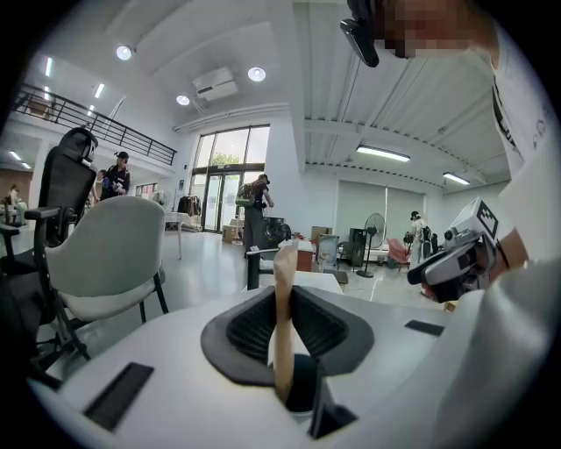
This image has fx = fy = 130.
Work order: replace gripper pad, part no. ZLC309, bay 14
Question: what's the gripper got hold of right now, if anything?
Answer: It has a long, thin tan object upright between its black jaws.

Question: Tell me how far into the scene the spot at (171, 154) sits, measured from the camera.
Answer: roughly 4.43 m

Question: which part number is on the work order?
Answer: ZLC309

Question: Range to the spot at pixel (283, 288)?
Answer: roughly 0.09 m

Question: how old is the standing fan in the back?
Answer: Can't tell from a photo.

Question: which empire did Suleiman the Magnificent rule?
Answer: He ruled the Ottoman Empire.

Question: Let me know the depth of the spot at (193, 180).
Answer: roughly 4.79 m

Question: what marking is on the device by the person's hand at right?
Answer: A black and white square tag, like a fiducial marker.

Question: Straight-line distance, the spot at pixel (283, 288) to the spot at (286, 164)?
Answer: roughly 4.31 m

